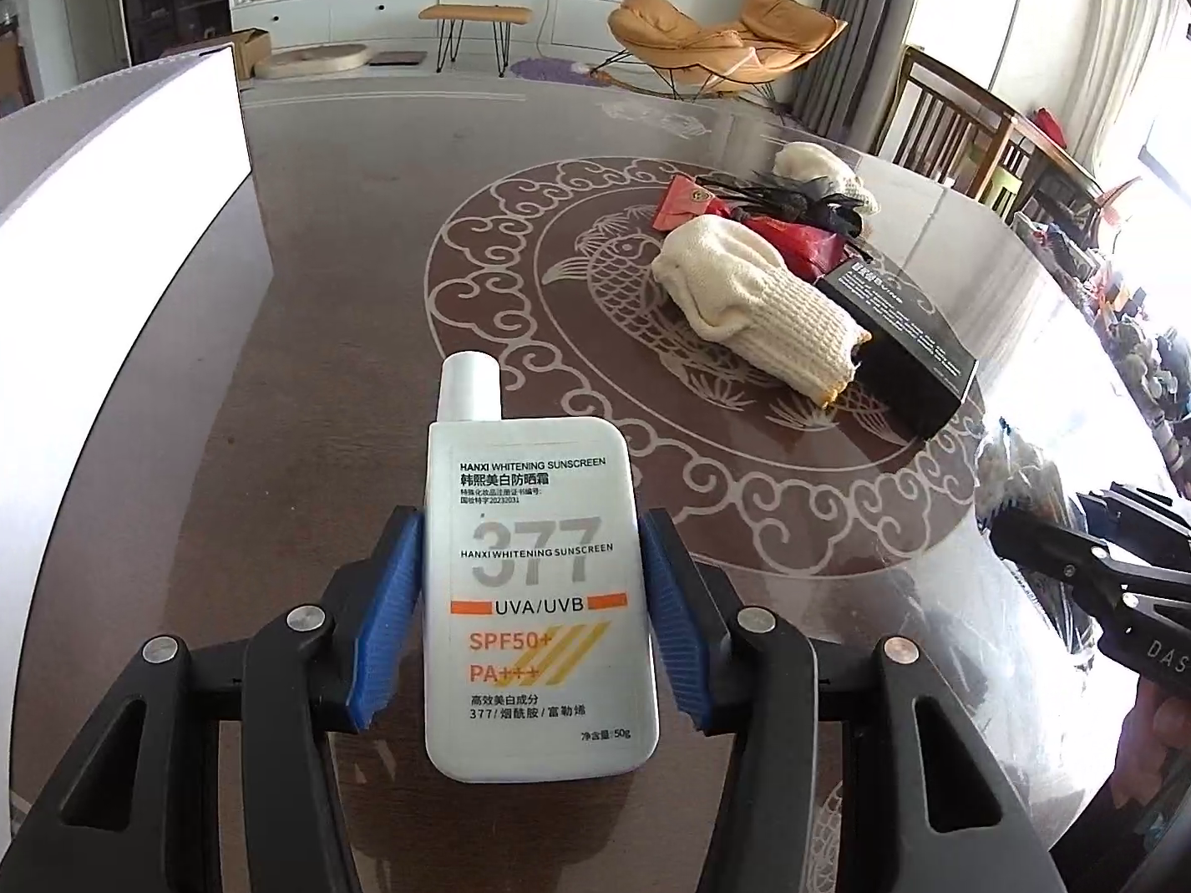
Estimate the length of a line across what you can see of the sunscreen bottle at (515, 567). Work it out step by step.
Physical span ~ 4.8 cm
Endpoints: (421, 568), (643, 566)
Apparent span = sqrt((643 - 421)**2 + (568 - 566)**2) = 222 px
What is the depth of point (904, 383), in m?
0.213
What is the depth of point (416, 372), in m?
0.215
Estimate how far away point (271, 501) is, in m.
0.169
